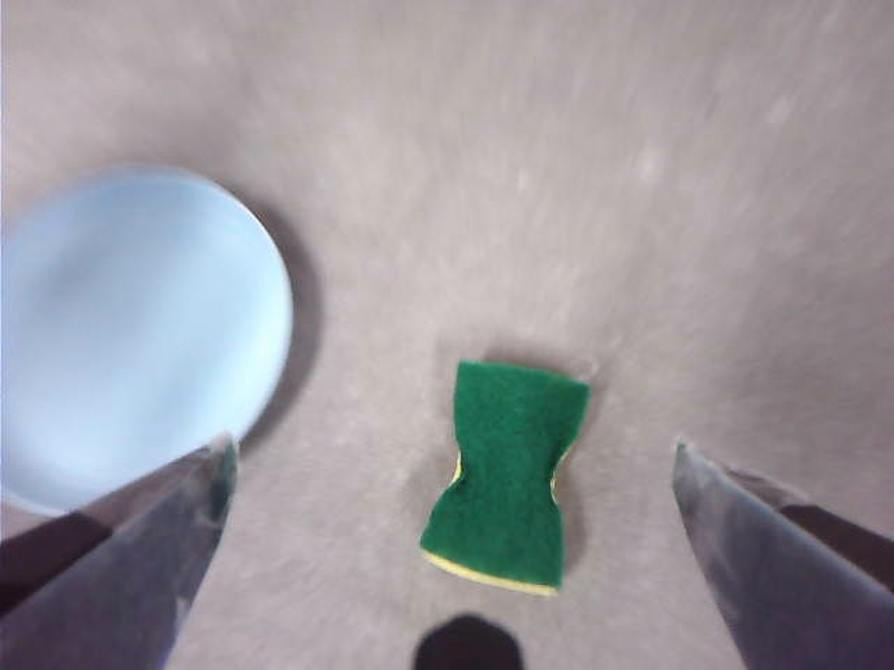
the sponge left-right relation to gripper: Right.
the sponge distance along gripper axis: 11.9 centimeters.
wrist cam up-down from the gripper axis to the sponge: Down: 11.1 centimeters.
